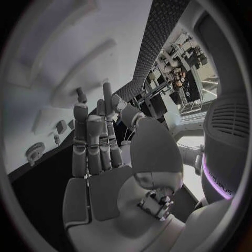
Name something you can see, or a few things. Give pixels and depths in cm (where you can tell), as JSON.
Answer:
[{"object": "small gear", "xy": [35, 150]}, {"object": "peg", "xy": [80, 94], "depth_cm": 8.8}]

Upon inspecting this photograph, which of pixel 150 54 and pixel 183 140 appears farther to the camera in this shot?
pixel 183 140

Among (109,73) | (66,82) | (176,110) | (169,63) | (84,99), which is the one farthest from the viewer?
(176,110)

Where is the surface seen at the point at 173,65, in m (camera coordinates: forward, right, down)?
(1.350, 1.294, -1.265)

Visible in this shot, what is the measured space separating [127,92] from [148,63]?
5.96 inches

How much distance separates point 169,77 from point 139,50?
2.67m

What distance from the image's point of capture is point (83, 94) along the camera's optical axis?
0.09 metres

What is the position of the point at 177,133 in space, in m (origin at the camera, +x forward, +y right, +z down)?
(2.396, 2.193, 0.265)

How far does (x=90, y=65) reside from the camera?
7.1cm

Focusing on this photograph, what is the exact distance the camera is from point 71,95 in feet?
0.29

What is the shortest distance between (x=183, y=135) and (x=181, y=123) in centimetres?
69.4

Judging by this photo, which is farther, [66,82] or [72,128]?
[72,128]

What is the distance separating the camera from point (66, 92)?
0.07 m

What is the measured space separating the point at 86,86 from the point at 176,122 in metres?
3.49

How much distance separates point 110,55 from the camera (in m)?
0.08

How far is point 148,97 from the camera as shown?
1.07 meters

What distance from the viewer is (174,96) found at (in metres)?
2.18

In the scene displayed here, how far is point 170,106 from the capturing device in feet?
8.35
